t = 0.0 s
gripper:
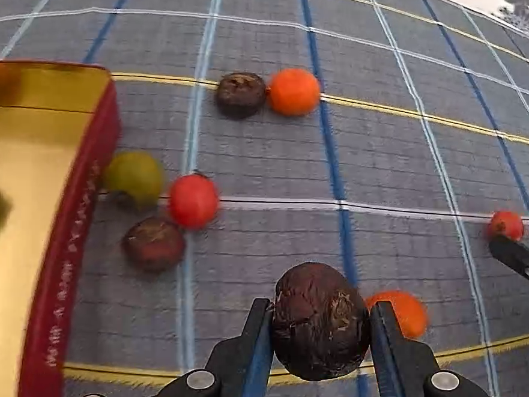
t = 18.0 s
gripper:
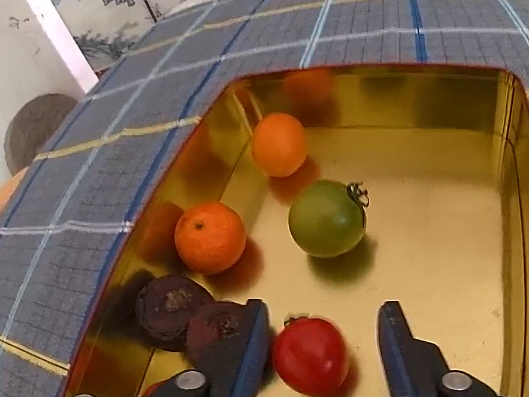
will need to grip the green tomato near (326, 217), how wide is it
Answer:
3.6 cm
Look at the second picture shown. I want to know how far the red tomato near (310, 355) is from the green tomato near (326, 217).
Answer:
6.2 cm
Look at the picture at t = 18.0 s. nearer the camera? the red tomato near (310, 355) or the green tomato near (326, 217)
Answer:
the red tomato
